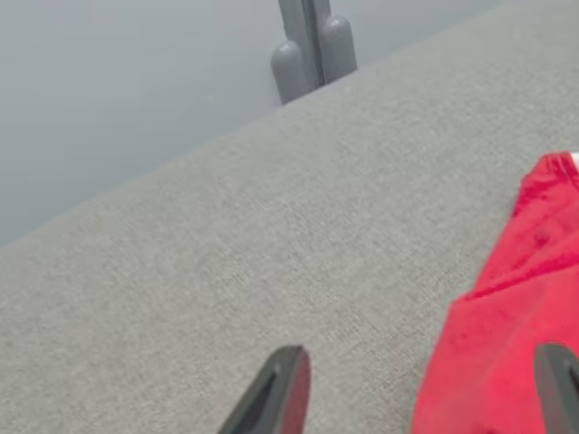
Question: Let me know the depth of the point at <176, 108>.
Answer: Approximately 0.686 m.

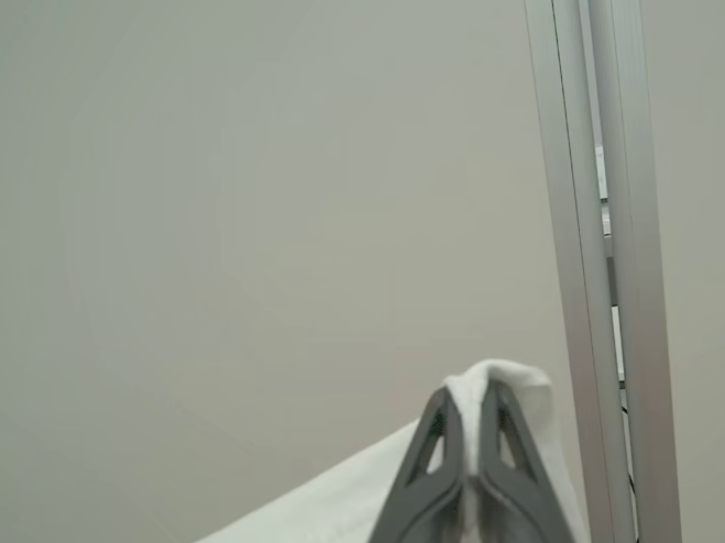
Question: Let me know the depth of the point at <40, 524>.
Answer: Approximately 0.619 m.

